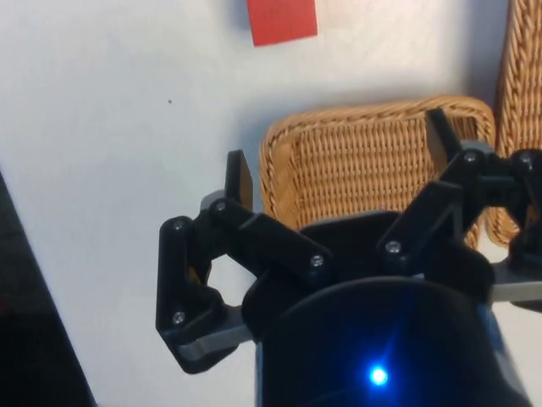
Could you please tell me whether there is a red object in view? Yes, there is.
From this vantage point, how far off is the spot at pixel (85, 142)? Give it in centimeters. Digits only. 47.6
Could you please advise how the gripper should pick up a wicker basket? Grip its rim gently.
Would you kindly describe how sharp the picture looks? Somewhat soft and slightly blurry.
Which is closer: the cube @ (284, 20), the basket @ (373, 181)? cube
